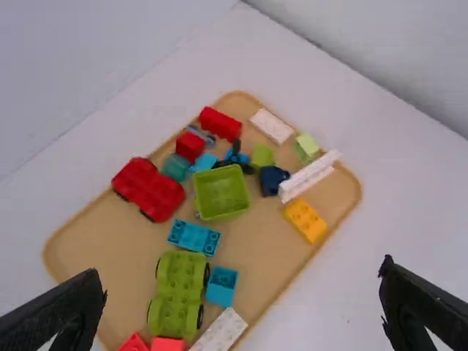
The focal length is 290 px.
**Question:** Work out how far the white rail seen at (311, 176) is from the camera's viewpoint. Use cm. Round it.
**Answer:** Approximately 38 cm

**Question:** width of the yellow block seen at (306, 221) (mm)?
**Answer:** Approximately 36 mm

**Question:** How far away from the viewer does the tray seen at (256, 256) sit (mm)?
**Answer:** Approximately 373 mm

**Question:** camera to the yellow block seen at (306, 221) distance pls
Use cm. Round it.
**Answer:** Approximately 37 cm

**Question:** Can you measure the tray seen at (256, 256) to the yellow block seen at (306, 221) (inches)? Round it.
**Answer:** Approximately 3 in

